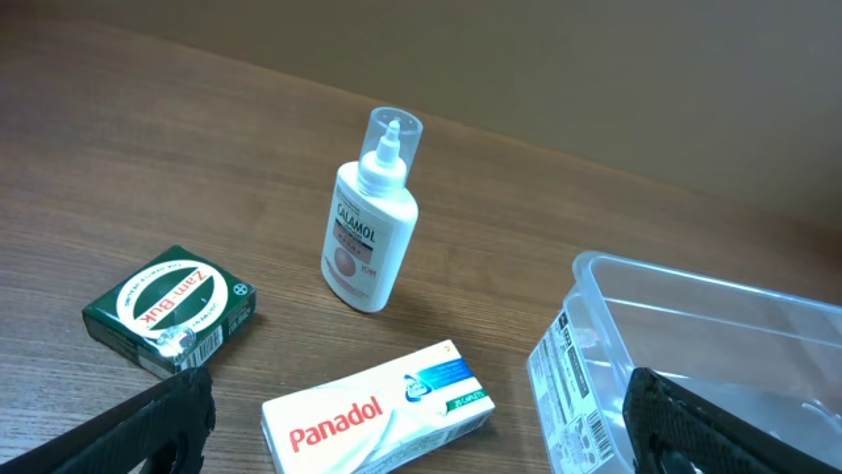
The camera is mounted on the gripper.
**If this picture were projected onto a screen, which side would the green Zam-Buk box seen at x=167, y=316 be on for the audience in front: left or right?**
left

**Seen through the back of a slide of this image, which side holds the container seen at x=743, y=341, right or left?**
left

